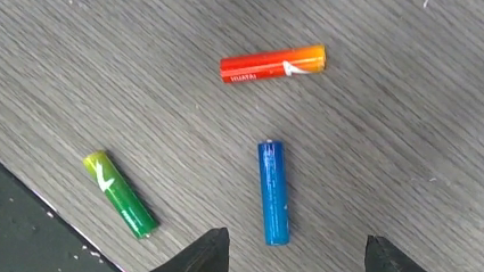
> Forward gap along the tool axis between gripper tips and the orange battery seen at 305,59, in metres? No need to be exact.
About 0.07 m, forward only.
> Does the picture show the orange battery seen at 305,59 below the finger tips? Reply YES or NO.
NO.
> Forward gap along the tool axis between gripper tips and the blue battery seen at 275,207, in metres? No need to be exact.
About 0.03 m, forward only.
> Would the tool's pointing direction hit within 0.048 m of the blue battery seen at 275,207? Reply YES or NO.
YES
